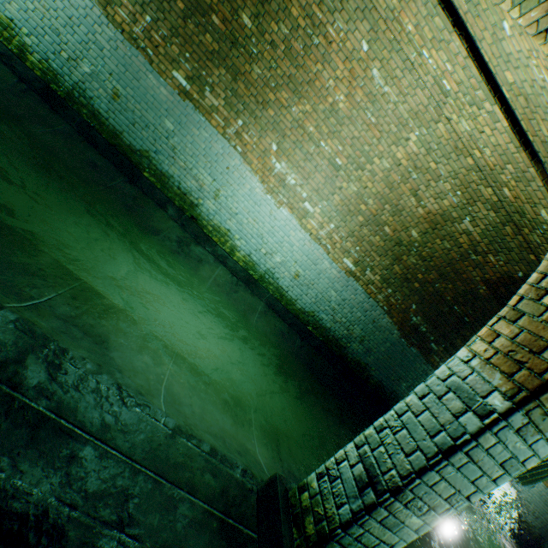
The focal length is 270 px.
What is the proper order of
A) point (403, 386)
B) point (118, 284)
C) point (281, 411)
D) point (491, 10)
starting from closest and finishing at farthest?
1. point (491, 10)
2. point (118, 284)
3. point (281, 411)
4. point (403, 386)

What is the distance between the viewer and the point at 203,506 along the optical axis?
5.67 feet

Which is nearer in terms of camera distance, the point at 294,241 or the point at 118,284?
the point at 118,284

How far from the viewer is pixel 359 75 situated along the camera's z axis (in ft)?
14.4

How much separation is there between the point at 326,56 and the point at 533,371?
5.03 meters

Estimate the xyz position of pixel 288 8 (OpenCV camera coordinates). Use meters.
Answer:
(0.22, -4.09, 4.23)

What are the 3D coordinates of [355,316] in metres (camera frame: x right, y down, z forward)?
(2.04, 1.06, 6.84)

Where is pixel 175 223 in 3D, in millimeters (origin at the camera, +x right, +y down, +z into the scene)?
(-2021, -1050, 5648)

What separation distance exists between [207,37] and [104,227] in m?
3.77

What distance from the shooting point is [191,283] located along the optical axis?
4926 millimetres

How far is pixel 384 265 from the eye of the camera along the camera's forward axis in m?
6.41

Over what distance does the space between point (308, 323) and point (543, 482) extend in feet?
34.0

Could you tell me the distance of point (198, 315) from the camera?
4559 millimetres

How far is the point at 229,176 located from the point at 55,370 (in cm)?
479

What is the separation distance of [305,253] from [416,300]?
3047 millimetres

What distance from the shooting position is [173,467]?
1.76m

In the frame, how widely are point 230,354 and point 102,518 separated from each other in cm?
313

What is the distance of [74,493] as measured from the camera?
1298 millimetres

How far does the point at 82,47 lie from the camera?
15.9 feet

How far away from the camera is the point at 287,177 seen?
571cm

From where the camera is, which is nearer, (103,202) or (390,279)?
(103,202)

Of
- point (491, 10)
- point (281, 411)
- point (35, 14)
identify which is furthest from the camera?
point (35, 14)

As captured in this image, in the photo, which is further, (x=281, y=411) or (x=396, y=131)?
(x=396, y=131)
